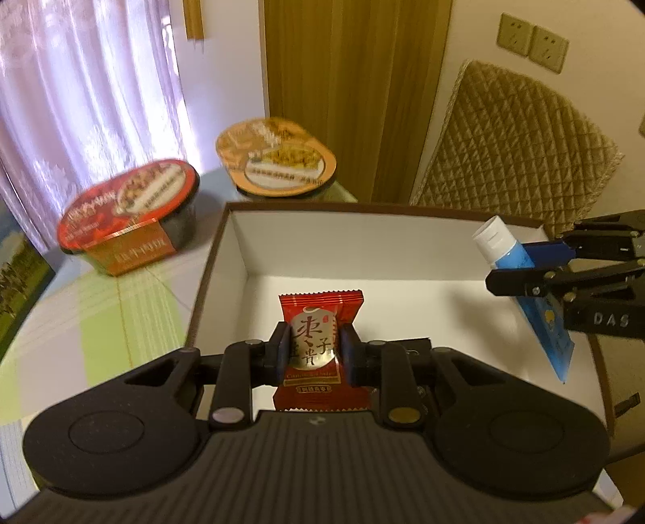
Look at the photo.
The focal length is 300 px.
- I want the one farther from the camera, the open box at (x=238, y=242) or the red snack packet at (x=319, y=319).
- The open box.
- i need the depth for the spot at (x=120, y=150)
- Roughly 98.1 centimetres.
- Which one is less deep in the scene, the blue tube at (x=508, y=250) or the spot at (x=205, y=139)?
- The blue tube at (x=508, y=250).
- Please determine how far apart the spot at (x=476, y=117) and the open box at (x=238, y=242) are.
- Roughly 61.3 centimetres.
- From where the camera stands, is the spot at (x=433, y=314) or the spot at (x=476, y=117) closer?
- The spot at (x=433, y=314).
